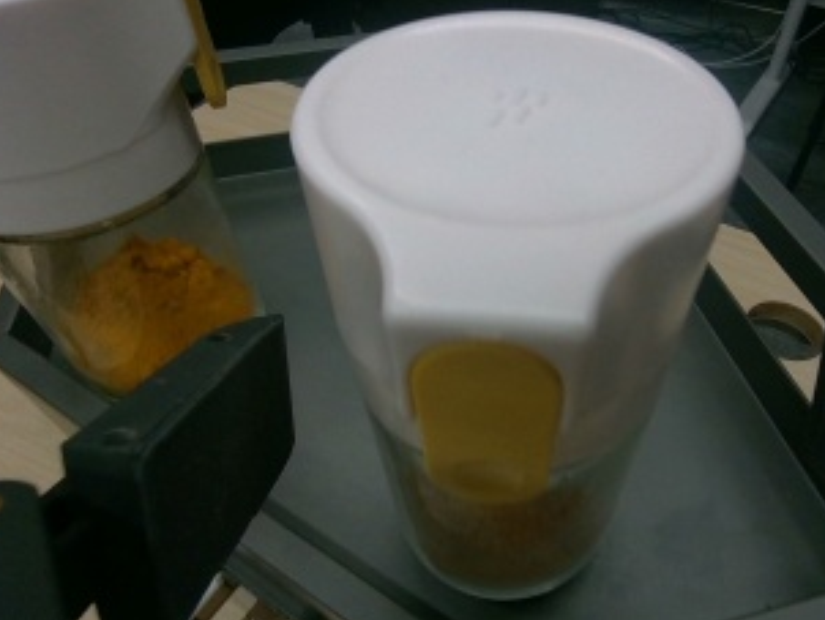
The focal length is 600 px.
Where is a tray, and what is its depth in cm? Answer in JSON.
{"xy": [733, 553], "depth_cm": 16.4}
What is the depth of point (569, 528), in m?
0.116
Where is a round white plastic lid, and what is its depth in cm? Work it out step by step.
Position in the image: (577, 129)
Opposite edges: (302, 108), (731, 129)
Apparent size = sqrt((731 - 302)**2 + (129 - 108)**2) = 430 px
Real size ~ 5.7 cm
Depth = focal length * real size / apparent size = 600 * 5.7 / 430 = 8.0 cm
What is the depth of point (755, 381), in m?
0.198
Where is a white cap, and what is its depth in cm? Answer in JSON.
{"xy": [58, 140], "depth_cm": 12.1}
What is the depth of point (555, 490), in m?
0.099
